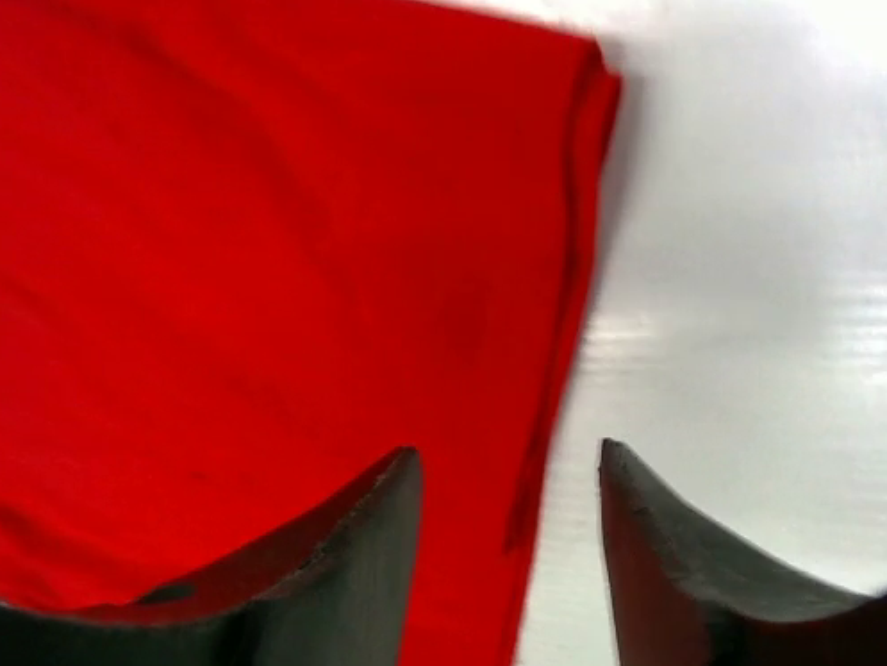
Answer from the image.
Seen from the wrist camera, the red cloth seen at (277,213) is offset from the fingertips by 7.0 centimetres left.
Looking down the gripper's axis, the fingertips are behind the red cloth by 8.9 centimetres.
